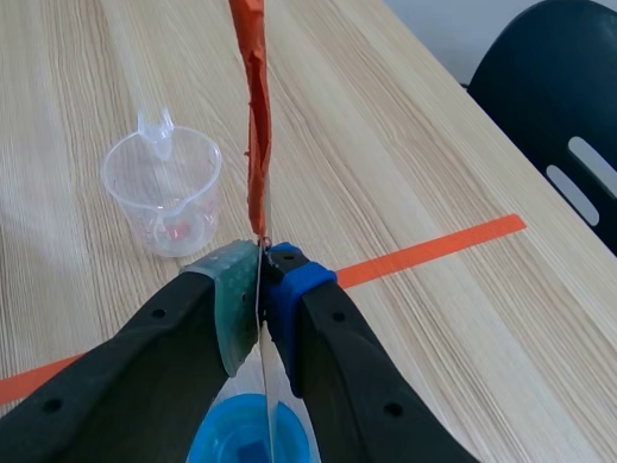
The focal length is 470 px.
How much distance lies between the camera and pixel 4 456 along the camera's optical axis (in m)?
0.054

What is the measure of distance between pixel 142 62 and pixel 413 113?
13.30 inches

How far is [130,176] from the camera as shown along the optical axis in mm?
402

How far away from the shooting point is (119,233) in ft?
1.422

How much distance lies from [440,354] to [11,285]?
37.1cm

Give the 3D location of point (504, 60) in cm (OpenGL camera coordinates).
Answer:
(27.7, 24.2, -66.3)

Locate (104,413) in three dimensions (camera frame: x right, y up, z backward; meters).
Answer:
(-0.029, -0.026, -0.064)

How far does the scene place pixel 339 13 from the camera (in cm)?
67.0

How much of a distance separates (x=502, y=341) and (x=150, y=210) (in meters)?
0.307

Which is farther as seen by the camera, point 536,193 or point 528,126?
point 528,126

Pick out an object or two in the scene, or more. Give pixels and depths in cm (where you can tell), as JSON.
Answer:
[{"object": "orange-red strip", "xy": [253, 87]}, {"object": "blue solution", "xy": [234, 445], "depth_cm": 32.2}]

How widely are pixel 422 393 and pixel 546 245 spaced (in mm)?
203

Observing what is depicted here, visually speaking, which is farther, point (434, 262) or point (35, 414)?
point (434, 262)

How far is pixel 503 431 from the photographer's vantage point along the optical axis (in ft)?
1.145

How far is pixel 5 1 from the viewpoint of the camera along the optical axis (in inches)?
25.25

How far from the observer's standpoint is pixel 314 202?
1.537 feet

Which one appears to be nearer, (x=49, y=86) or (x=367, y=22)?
(x=49, y=86)

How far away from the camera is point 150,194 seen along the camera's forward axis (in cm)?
44.6
